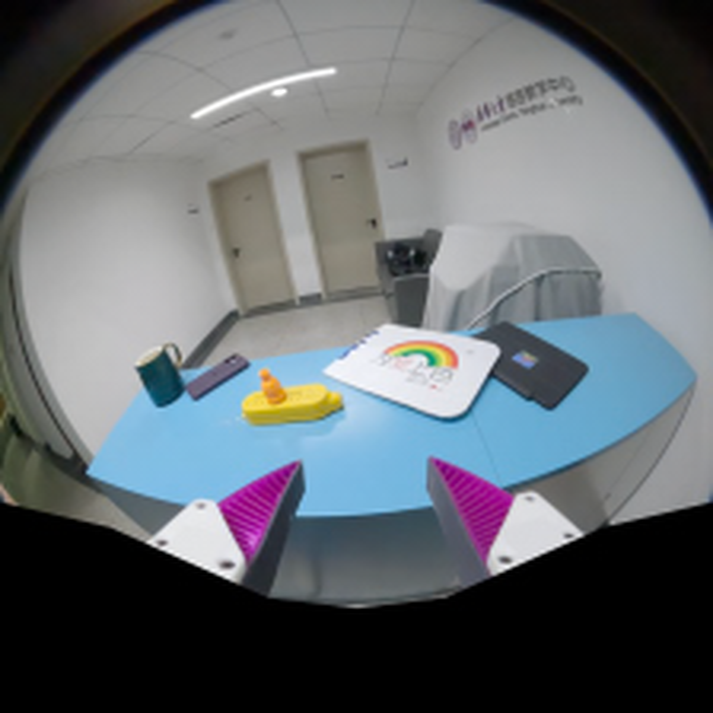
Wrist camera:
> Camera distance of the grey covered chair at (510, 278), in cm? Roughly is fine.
74 centimetres
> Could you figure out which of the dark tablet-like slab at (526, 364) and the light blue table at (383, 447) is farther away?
the dark tablet-like slab
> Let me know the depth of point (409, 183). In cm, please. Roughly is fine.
296 centimetres
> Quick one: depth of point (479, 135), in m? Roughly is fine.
1.35 metres
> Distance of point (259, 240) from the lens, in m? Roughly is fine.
3.40 metres
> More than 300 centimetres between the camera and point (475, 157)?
no
